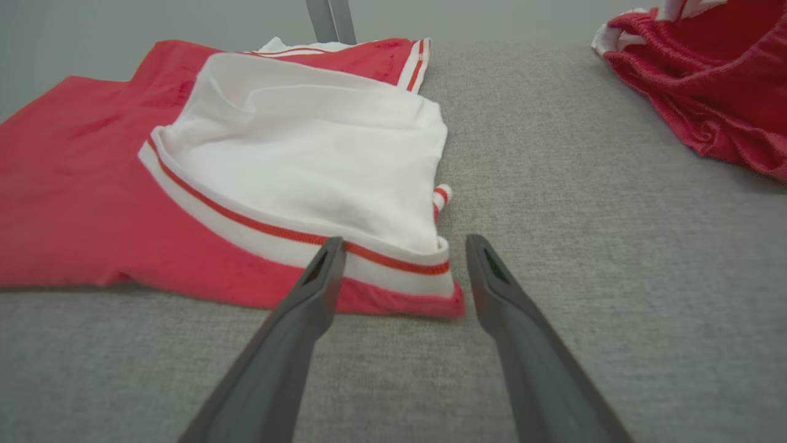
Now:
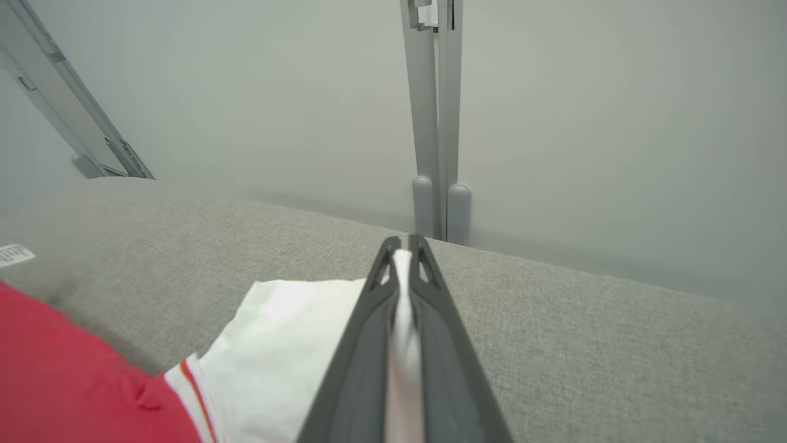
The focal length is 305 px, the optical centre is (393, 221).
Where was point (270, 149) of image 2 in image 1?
hidden
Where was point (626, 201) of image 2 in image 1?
[513, 21]
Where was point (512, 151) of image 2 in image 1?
out of view
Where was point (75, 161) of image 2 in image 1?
out of view
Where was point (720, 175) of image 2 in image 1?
out of view
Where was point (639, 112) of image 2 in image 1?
out of view
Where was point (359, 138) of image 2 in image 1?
[286, 22]
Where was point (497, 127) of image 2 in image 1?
out of view
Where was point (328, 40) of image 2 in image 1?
out of view
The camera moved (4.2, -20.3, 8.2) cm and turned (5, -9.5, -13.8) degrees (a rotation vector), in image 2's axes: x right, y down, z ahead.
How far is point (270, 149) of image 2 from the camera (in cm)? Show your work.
Same point in image 1: hidden, so can't triangulate
Depth by eye ≈ 62.0 cm
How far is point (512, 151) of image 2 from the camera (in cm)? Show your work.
Same point in image 1: out of view, so can't triangulate
Depth by eye ≈ 42.5 cm
